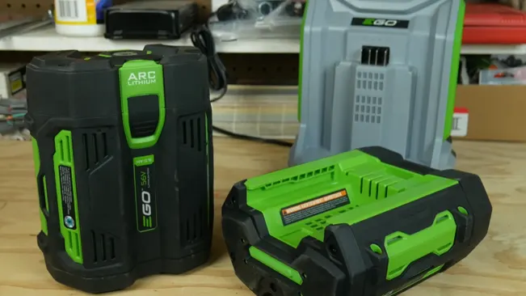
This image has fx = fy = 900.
width of the green and black battery pack seen at (x=123, y=163)	15.0 cm
longest side of the battery specification label seen at (x=145, y=192)	6.5 cm
straight-line distance the battery release button seen at (x=143, y=115) to the ventilation grille seen at (x=302, y=176)	16.9 cm
